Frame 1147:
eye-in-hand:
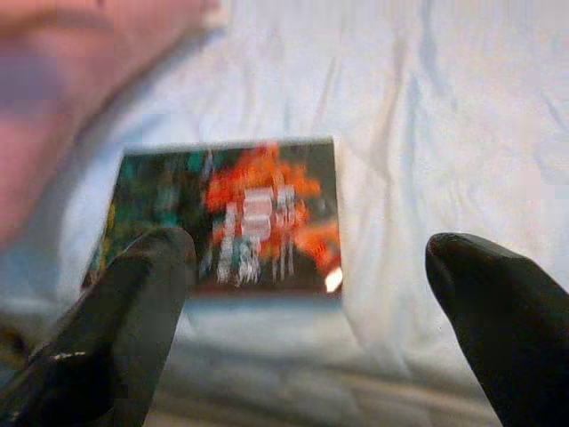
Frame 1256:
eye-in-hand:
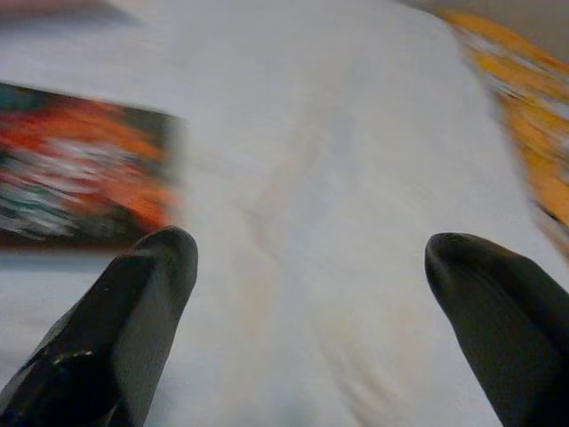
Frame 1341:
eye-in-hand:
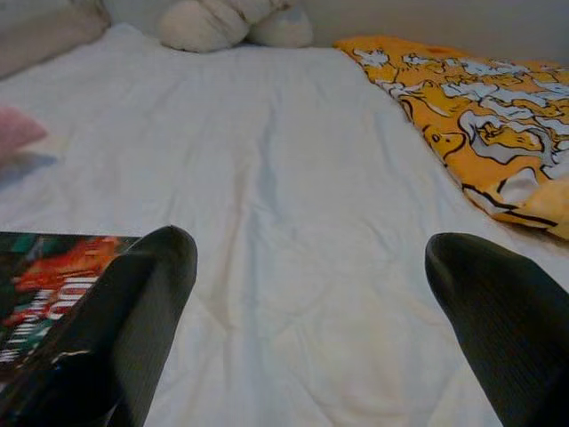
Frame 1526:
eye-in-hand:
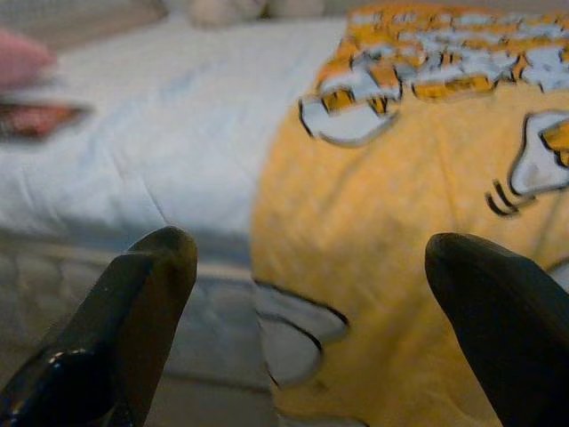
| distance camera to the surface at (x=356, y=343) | 363 millimetres. |
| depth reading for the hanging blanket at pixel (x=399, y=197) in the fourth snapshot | 357 millimetres. |
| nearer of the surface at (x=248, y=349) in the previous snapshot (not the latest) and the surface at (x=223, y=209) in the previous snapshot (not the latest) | The surface at (x=248, y=349) in the previous snapshot (not the latest). |
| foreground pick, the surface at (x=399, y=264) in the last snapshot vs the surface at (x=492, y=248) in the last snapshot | The surface at (x=492, y=248) in the last snapshot. |
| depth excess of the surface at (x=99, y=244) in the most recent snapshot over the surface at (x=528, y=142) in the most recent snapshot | 69 millimetres. |
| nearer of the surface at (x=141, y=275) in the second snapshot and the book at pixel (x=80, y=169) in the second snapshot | The surface at (x=141, y=275) in the second snapshot. |
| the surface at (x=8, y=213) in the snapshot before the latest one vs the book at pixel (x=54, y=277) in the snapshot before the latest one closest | The book at pixel (x=54, y=277) in the snapshot before the latest one. |
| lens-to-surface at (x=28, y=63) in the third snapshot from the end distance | 276 millimetres. |
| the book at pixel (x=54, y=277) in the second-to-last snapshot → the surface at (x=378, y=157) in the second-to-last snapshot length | 420 millimetres. |
